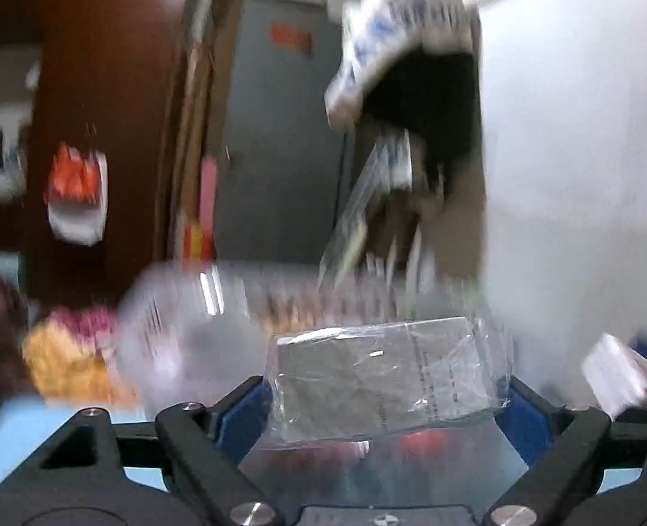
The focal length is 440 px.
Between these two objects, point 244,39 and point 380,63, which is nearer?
point 380,63

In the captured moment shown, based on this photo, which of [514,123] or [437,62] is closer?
[514,123]

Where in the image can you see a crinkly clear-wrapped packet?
(388, 384)

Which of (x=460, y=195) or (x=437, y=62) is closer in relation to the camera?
(x=437, y=62)

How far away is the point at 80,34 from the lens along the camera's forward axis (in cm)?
189.3

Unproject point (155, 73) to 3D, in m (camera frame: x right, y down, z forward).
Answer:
(-0.908, -0.990, 2.064)

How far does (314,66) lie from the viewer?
2.56 meters

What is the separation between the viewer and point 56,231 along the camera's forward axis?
2027mm

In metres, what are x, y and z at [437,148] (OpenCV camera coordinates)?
(0.342, -0.355, 1.292)

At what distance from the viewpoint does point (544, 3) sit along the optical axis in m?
0.97

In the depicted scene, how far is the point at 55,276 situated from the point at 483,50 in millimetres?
2292

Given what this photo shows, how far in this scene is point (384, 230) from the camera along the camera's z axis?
5.989 feet

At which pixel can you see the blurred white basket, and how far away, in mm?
(192,330), 226 mm

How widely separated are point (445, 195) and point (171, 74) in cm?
157.5

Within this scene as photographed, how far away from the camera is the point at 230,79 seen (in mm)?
2460

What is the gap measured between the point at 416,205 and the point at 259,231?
1.40 m

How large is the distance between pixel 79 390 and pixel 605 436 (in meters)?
1.00

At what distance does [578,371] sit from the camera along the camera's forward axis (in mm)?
846

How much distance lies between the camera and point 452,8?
1.29m
